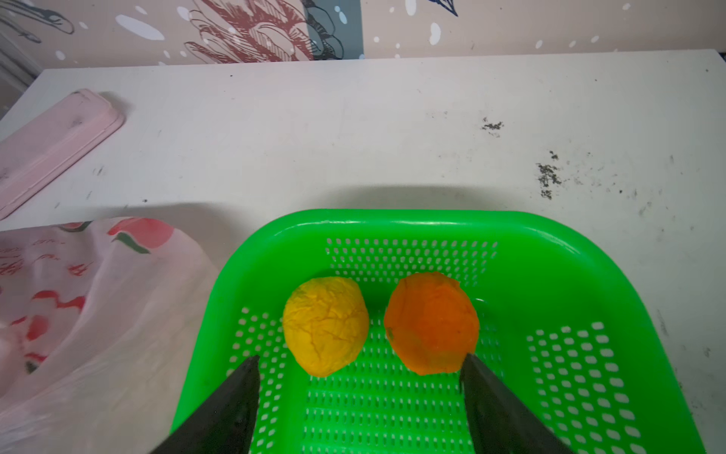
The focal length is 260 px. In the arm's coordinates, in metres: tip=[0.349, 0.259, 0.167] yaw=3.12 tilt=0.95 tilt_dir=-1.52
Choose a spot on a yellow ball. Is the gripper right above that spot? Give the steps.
Yellow ball: at (326, 327)
Going straight down, the gripper lands at: (377, 366)
Gap right in the image ≈ -0.034 m
Gap up in the image ≈ 0.024 m
Image right, in the arm's axes = (cos(yaw), sin(yaw)) = (cos(3.12), sin(3.12)) = (-1.000, 0.022)
Image up, in the arm's axes = (-sin(yaw), cos(yaw)) = (-0.022, -1.000)
Move = gap right * image right + gap up * image up = -0.034 * (-1.000, 0.022) + 0.024 * (-0.022, -1.000) = (0.033, -0.025) m
New position = tip + move = (0.349, 0.259) + (0.033, -0.025) = (0.382, 0.234) m
Length of the move = sqrt(0.033^2 + (-0.025)^2) = 0.041 m
Lined up (within 0.02 m)? 0.041 >= 0.02, so no
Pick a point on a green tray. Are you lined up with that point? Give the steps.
Green tray: at (570, 294)
Going straight down, the gripper lands at: (377, 366)
Gap right in the image ≈ 0.137 m
Gap up in the image ≈ 0.040 m
Image right, in the arm's axes = (cos(yaw), sin(yaw)) = (cos(3.12), sin(3.12)) = (-1.000, 0.022)
Image up, in the arm's axes = (-sin(yaw), cos(yaw)) = (-0.022, -1.000)
Move = gap right * image right + gap up * image up = 0.137 * (-1.000, 0.022) + 0.040 * (-0.022, -1.000) = (-0.138, -0.037) m
New position = tip + move = (0.349, 0.259) + (-0.138, -0.037) = (0.211, 0.222) m
Length of the move = sqrt((-0.138)^2 + (-0.037)^2) = 0.143 m
Lined up (within 0.02 m)? 0.143 >= 0.02, so no
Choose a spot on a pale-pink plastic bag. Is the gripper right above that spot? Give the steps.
Pale-pink plastic bag: at (98, 334)
Going straight down, the gripper lands at: (377, 366)
Gap right in the image ≈ -0.156 m
Gap up in the image ≈ 0.017 m
Image right, in the arm's axes = (cos(yaw), sin(yaw)) = (cos(3.12), sin(3.12)) = (-1.000, 0.022)
Image up, in the arm's axes = (-sin(yaw), cos(yaw)) = (-0.022, -1.000)
Move = gap right * image right + gap up * image up = -0.156 * (-1.000, 0.022) + 0.017 * (-0.022, -1.000) = (0.156, -0.020) m
New position = tip + move = (0.349, 0.259) + (0.156, -0.020) = (0.505, 0.239) m
Length of the move = sqrt(0.156^2 + (-0.020)^2) = 0.157 m
Lined up (within 0.02 m)? 0.157 >= 0.02, so no
